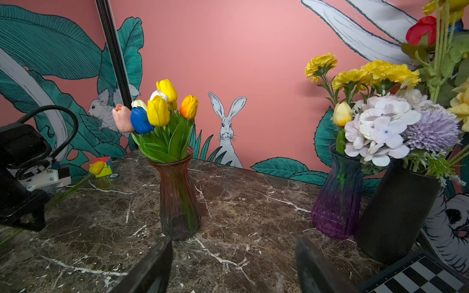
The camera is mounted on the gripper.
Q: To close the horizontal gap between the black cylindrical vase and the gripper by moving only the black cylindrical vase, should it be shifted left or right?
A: left
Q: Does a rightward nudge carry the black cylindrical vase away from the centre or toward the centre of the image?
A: away from the centre
